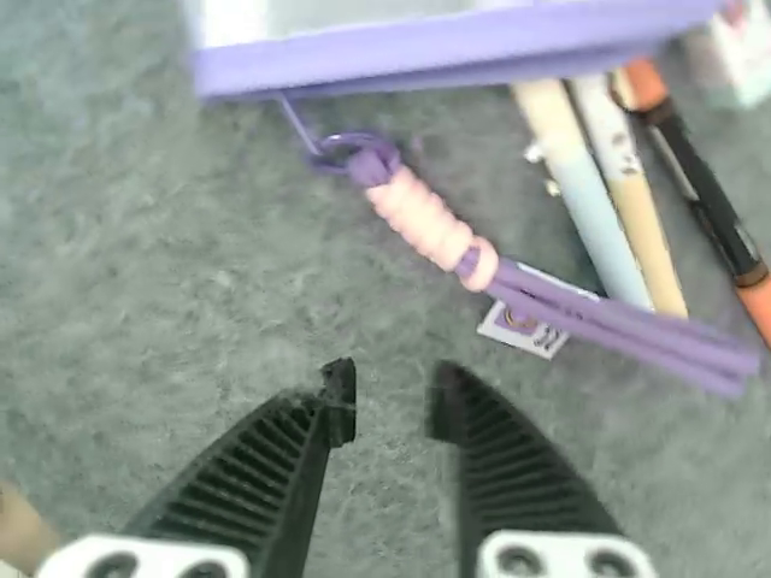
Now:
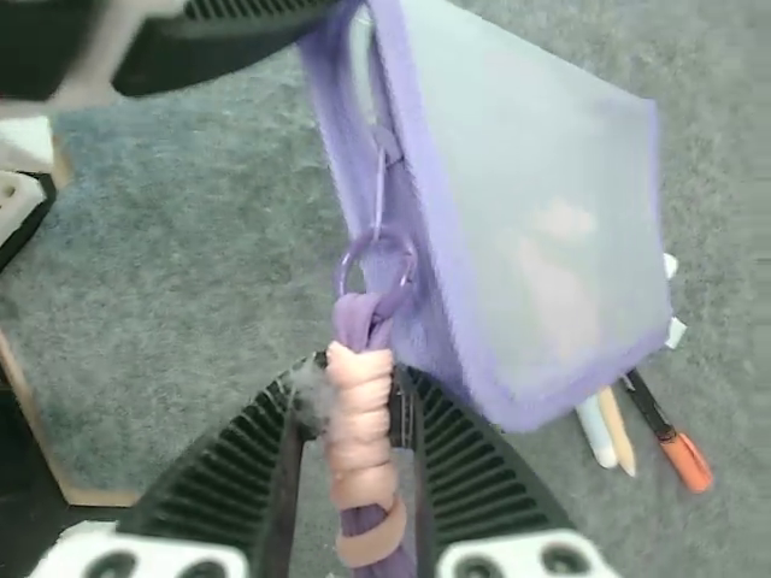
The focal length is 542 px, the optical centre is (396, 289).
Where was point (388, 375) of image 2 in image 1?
moved
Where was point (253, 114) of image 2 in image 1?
out of view
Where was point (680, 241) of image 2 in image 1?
out of view
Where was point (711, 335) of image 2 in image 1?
out of view
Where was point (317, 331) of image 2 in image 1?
[58, 152]
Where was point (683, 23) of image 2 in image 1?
out of view
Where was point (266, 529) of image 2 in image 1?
on the gripper
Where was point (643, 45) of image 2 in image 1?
out of view
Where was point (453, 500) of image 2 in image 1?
on the gripper
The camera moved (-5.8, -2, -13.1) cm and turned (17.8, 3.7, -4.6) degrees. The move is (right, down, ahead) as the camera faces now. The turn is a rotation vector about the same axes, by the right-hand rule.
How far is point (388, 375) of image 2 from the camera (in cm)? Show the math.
Match in image 1: it moved, so can't triangulate
Estimated depth: about 12.6 cm
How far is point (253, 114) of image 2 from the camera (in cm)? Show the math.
Match in image 1: out of view, so can't triangulate
Estimated depth: about 26.6 cm
